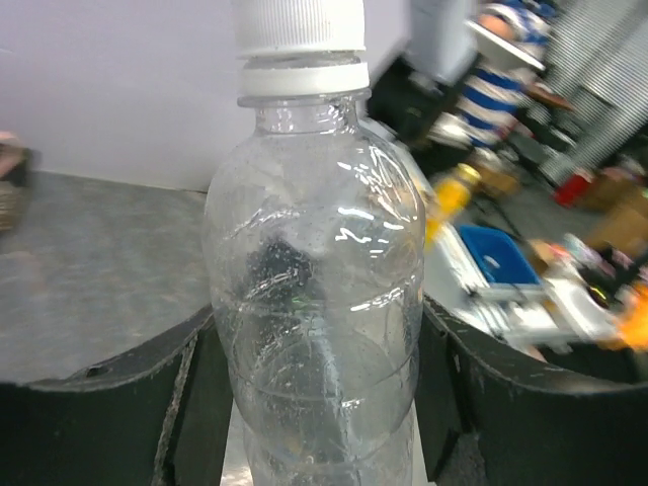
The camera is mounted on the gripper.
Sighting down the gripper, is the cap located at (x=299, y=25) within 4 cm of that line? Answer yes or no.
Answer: No
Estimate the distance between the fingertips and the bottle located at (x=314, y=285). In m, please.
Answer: 0.063
